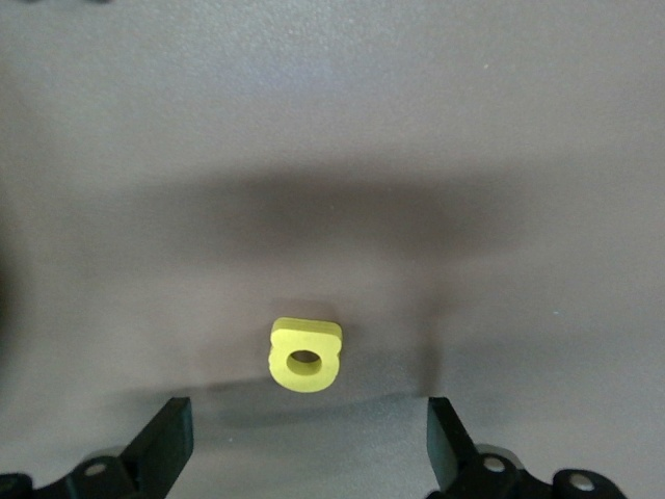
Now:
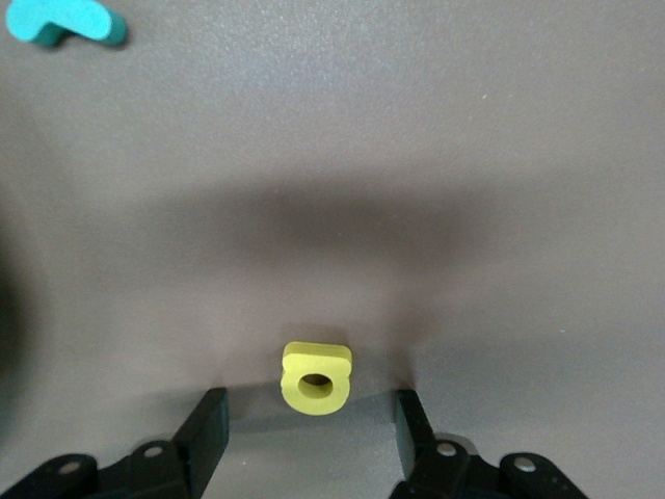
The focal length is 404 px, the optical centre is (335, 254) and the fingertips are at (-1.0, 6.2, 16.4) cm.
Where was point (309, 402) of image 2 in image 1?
[298, 379]
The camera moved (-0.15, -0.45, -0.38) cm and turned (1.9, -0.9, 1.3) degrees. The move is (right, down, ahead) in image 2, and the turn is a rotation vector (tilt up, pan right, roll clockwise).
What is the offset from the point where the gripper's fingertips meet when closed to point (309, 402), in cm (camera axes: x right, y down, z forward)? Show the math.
Same point in image 1: (298, 379)
Lens distortion: small
Without the rotation = (298, 379) rotated by (-1.9, 0.9, -1.3) degrees = (307, 394)
Disparity in y = 394 − 402 = -8 px, too small to triangulate
Depth ≈ 14.2 cm
Right of the camera = (x − centre x) × depth / focal length = (309 − 335) × 14.2 / 404 = -0.9 cm
Down from the camera = (y − centre y) × depth / focal length = (402 − 254) × 14.2 / 404 = 5.2 cm
From the fingertips = (right, down, depth) − fingertips = (-0.9, 5.2, 14.2) − (-1.0, 6.2, 16.4) = (0.1, -1.0, -2.2) cm
Would closing now pinch that exact spot? maybe
